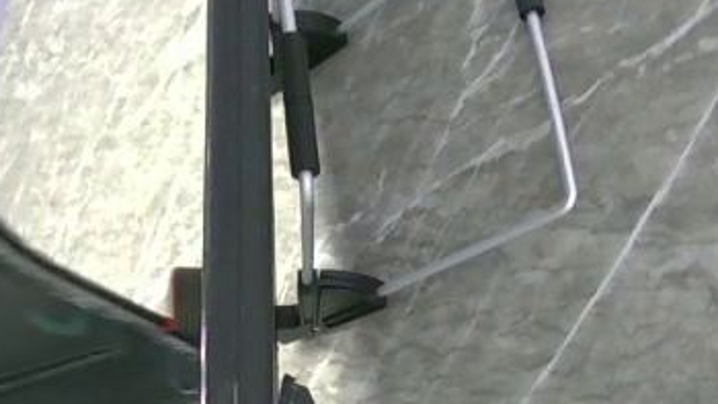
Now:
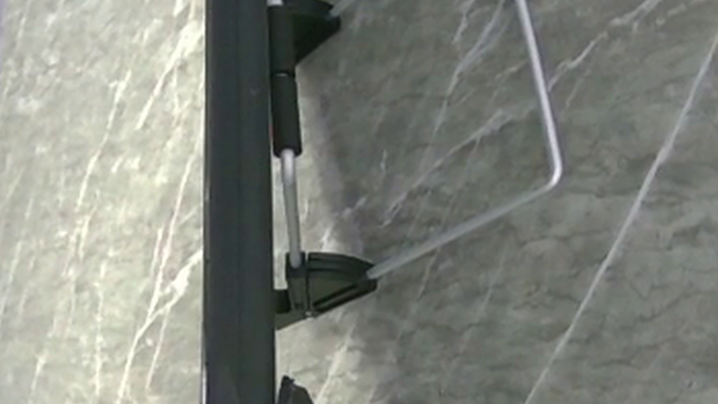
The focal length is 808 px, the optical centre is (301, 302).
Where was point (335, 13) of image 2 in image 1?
[343, 28]
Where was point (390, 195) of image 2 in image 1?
[386, 213]
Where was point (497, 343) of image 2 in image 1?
[480, 368]
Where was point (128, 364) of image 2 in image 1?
hidden
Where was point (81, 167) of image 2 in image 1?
[75, 157]
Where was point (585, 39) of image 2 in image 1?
[592, 78]
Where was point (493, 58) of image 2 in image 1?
[499, 87]
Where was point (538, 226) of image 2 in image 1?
[530, 257]
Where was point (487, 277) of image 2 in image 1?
[475, 303]
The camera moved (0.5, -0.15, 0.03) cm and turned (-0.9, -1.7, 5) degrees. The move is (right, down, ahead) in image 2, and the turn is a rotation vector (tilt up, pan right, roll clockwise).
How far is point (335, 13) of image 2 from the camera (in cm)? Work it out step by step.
Match in image 1: (343, 28)
Lens distortion: small
Without the rotation = (343, 28) rotated by (0.9, 1.7, -5) degrees = (343, 10)
Disparity in x = 343 − 335 = 8 px, too small to triangulate
Depth by eye ≈ 42.2 cm
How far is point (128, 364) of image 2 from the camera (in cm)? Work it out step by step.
Match in image 1: hidden, so can't triangulate
Depth by eye ≈ 56.2 cm
